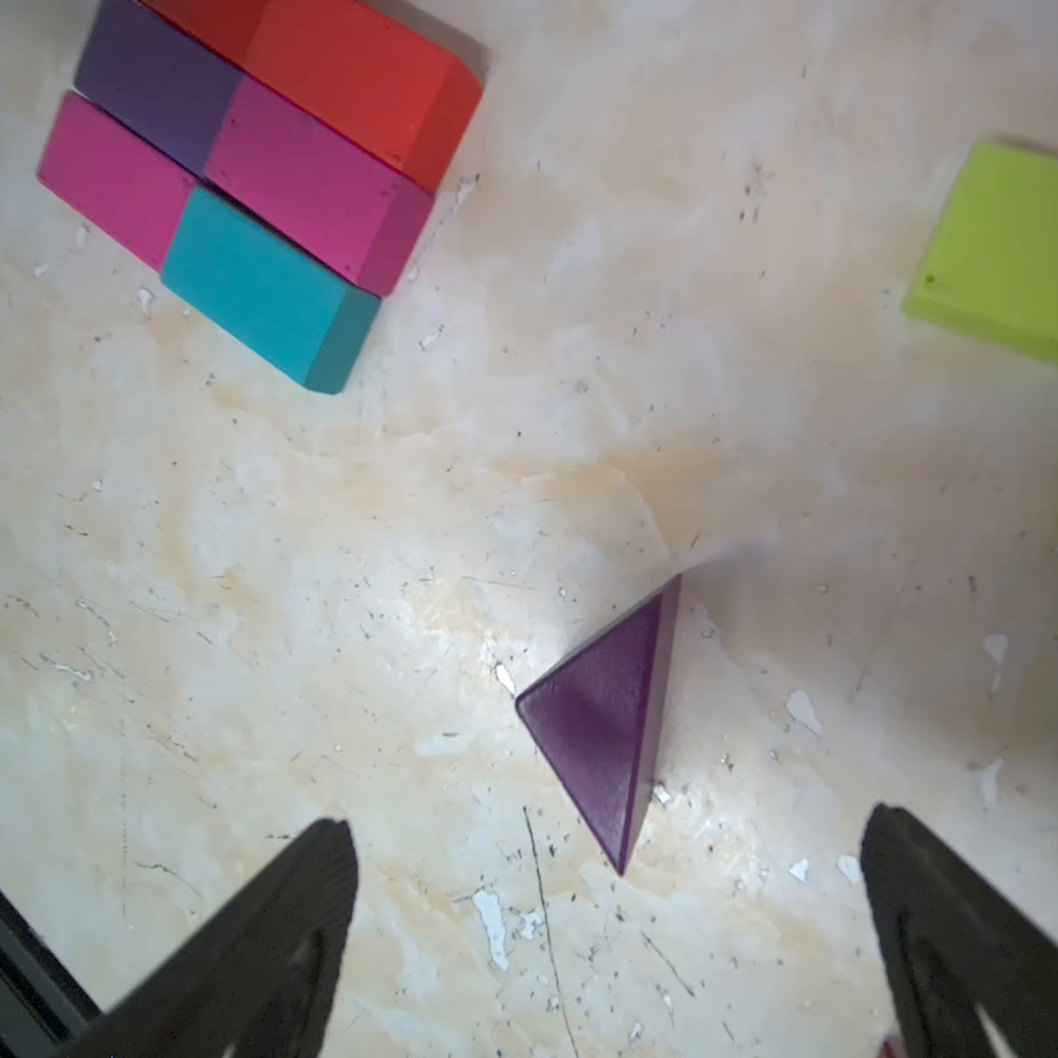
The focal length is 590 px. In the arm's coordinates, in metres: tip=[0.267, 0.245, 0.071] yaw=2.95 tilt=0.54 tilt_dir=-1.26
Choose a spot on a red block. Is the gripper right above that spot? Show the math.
Red block: pixel (394, 93)
Going straight down, the gripper lands at: (649, 768)
Error right in the picture ≈ -0.069 m
Error up in the picture ≈ 0.149 m
Picture right, in the arm's axes = (cos(yaw), sin(yaw)) = (cos(2.95), sin(2.95)) = (-0.982, 0.190)
Picture up, in the arm's axes = (-sin(yaw), cos(yaw)) = (-0.190, -0.982)
Move = error right × picture right + error up × picture up = -0.069 × (-0.982, 0.190) + 0.149 × (-0.190, -0.982) = (0.039, -0.159) m
Target = tip + move = (0.267, 0.245) + (0.039, -0.159) = (0.306, 0.086) m
Distance to move = √(0.039² + (-0.159)²) = 0.164 m
Lined up (within 0.02 m)? 0.164 ≥ 0.02, so no
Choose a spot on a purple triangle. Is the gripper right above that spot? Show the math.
Purple triangle: pixel (588, 711)
Going straight down, the gripper lands at: (649, 768)
Error right in the picture ≈ -0.013 m
Error up in the picture ≈ 0.011 m
Picture right, in the arm's axes = (cos(yaw), sin(yaw)) = (cos(2.95), sin(2.95)) = (-0.982, 0.190)
Picture up, in the arm's axes = (-sin(yaw), cos(yaw)) = (-0.190, -0.982)
Move = error right × picture right + error up × picture up = -0.013 × (-0.982, 0.190) + 0.011 × (-0.190, -0.982) = (0.011, -0.013) m
Target = tip + move = (0.267, 0.245) + (0.011, -0.013) = (0.278, 0.232) m
Distance to move = √(0.011² + (-0.013)²) = 0.017 m
Lined up (within 0.02 m)? 0.017 < 0.02, so yes
